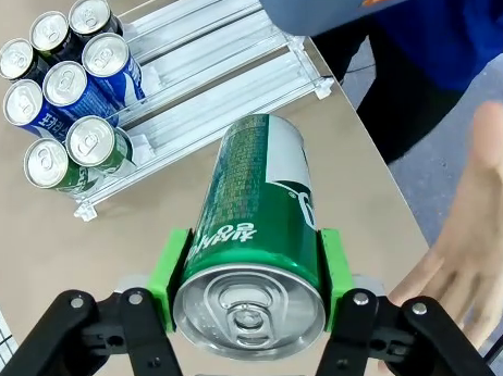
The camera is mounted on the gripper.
To be horizontally centred in the photo, the blue can @ <110, 63> would need to move right.
Looking at the image, the rack @ <219, 65> is positioned relative to the green can @ <49, 170> in this vertical direction: up.
For the blue can @ <110, 63> to get to the rack @ <219, 65>, it must be dragged across the image to the right.
from the camera's view, the blue-and-white drink can @ <69, 88> is, relative to the rack @ <219, 65>, on the left.
The green can @ <49, 170> reaches the blue can @ <110, 63> after moving, by the camera's directions, 5.6 cm right, 11.1 cm up and 2.8 cm forward.
